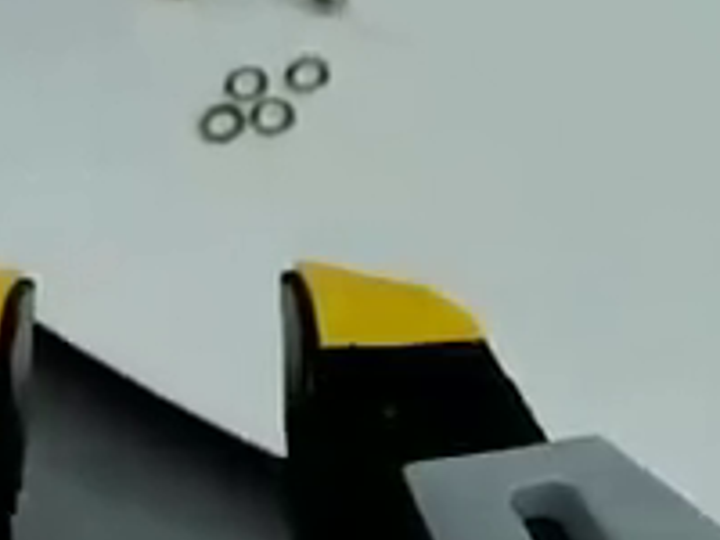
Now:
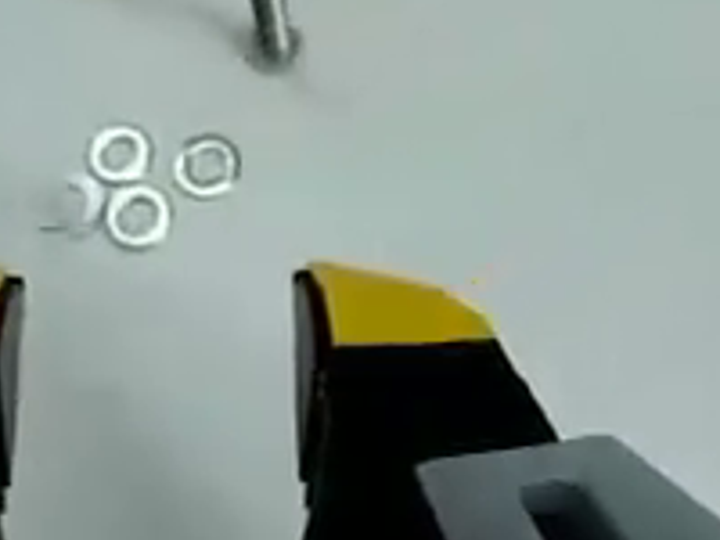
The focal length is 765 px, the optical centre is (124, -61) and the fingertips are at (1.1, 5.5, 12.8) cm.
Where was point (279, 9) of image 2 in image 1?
out of view
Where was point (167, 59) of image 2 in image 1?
[251, 29]
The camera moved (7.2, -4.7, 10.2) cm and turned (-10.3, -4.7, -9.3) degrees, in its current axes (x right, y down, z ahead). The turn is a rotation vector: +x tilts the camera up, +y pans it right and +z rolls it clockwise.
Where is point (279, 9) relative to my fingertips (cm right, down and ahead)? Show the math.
Match in image 1: out of view, so can't triangulate
Estimated depth ≈ 20.6 cm
Right of the camera = (x - centre x) * depth / focal length = (279 - 124) * 20.6 / 765 = 4.2 cm
Down from the camera = (y - centre y) * depth / focal length = (9 - (-61)) * 20.6 / 765 = 1.9 cm
From the fingertips = (right, down, depth) - fingertips = (4.2, 1.9, 20.6) - (1.1, 5.5, 12.8) = (3.1, -3.6, 7.8) cm
Is that point where the fingertips would close? no
